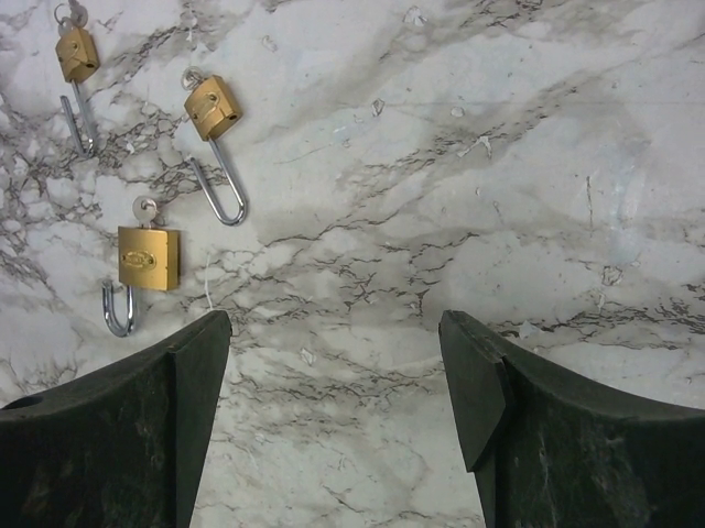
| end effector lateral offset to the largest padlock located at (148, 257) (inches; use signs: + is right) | -5 |
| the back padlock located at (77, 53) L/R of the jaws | left |
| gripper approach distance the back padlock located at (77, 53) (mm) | 225 |
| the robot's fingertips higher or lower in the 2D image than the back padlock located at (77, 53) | lower |
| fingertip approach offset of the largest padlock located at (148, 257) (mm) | 104 |
